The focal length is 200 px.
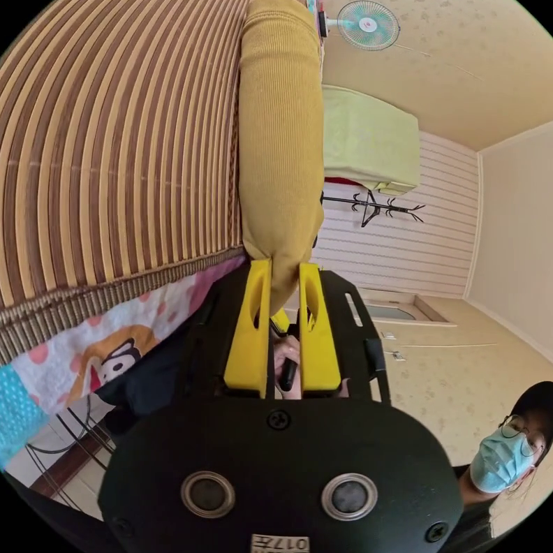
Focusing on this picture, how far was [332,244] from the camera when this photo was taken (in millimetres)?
2508

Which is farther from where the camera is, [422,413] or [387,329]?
[387,329]

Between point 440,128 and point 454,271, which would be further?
point 454,271

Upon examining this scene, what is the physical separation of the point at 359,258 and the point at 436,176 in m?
1.65

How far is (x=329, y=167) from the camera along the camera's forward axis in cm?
183.3

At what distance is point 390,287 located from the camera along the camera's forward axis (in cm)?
251.2

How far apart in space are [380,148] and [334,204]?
2.926ft

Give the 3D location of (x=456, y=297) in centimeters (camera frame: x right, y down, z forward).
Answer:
(281.5, 37.4, 231.0)

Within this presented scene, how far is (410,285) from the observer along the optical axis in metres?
2.44

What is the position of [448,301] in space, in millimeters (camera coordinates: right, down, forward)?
(2460, 390, 2184)

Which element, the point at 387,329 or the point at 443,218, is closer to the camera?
the point at 387,329

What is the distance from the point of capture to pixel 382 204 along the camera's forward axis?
212.5 cm

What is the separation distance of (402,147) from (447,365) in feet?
7.19

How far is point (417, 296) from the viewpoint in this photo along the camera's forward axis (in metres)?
2.41

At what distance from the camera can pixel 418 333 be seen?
4.569 feet

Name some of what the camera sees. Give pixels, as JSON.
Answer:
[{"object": "striped mat", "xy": [103, 134]}]

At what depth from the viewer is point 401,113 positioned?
1.51m

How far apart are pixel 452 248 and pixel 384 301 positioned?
4.428 ft
